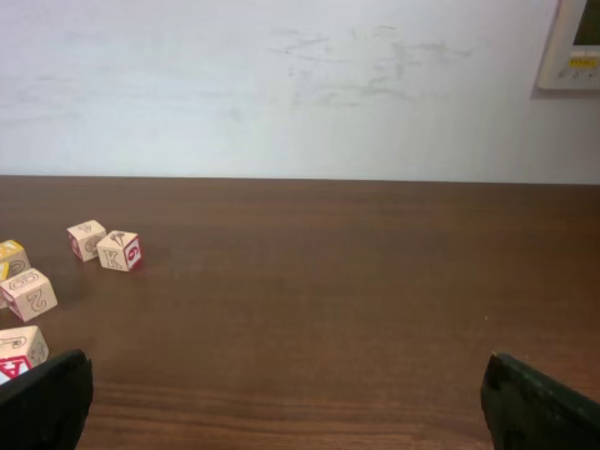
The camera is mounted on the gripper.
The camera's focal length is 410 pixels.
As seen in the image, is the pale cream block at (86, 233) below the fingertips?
No.
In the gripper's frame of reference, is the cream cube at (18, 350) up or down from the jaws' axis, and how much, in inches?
You'd move 5.1 inches down.
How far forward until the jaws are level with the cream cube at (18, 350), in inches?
Estimated 5.8 inches.
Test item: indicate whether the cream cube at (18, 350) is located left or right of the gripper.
Left, as far as I can tell.
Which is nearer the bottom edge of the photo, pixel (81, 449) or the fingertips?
Pixel (81, 449) is nearer the bottom of the photo than the fingertips.
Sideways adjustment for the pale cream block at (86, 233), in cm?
Best guess: 21.2 centimeters left.
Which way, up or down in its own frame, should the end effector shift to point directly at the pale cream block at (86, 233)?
It's down in the gripper's frame.
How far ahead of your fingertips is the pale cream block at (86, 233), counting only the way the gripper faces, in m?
That'd be 0.312 meters.
